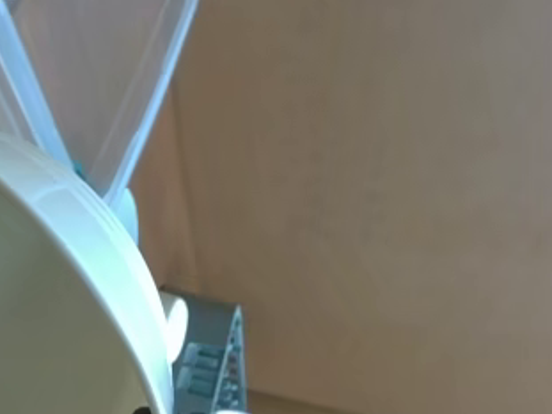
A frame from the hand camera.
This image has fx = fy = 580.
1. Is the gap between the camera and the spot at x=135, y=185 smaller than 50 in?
Yes.
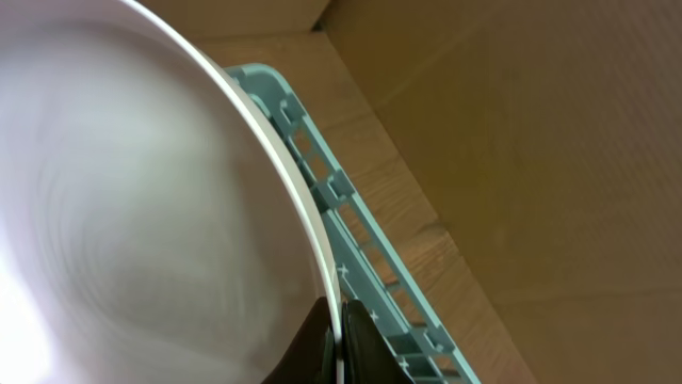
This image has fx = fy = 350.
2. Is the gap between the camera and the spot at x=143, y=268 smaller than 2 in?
No.
